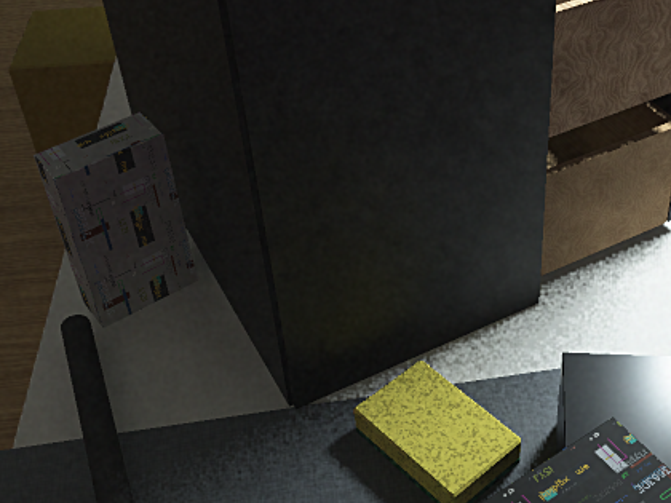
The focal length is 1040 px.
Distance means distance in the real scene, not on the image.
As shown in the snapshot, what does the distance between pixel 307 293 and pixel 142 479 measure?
0.193m

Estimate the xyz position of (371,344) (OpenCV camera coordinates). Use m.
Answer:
(0.029, 0.075, 0.847)

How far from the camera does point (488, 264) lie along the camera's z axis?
85.2 cm

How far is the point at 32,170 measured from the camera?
2.409 metres

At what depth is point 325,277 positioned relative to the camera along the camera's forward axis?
777 mm

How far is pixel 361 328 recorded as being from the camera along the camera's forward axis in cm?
83.0

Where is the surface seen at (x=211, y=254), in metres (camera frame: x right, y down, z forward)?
(-0.110, 0.002, 0.949)

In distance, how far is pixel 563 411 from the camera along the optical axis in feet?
2.390

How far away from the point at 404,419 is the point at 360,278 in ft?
0.371

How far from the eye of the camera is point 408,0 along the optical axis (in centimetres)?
65.9

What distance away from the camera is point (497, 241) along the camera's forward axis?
840mm

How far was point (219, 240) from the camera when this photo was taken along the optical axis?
88.5 cm

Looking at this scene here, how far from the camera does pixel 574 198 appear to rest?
34.68 inches

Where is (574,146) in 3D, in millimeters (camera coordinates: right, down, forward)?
(247, -109, 1055)
